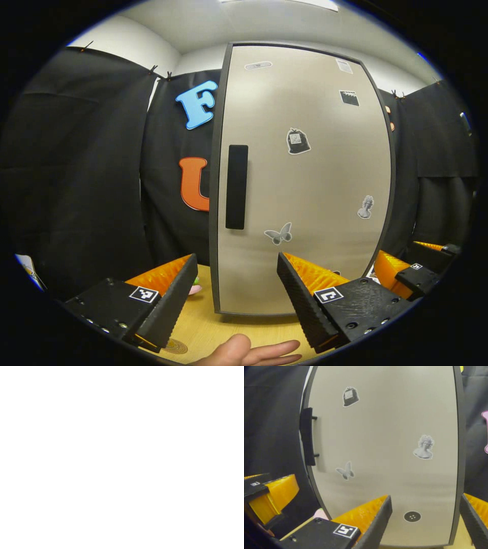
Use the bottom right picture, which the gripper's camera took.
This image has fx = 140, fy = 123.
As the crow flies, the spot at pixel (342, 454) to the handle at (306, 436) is ten centimetres.
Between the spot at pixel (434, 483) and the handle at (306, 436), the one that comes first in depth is the spot at pixel (434, 483).
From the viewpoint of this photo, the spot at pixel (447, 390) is eighteen centimetres away.
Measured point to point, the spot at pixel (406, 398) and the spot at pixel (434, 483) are eighteen centimetres apart.
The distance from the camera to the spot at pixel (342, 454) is twenty-eight centimetres.
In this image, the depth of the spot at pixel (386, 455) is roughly twenty-five centimetres.
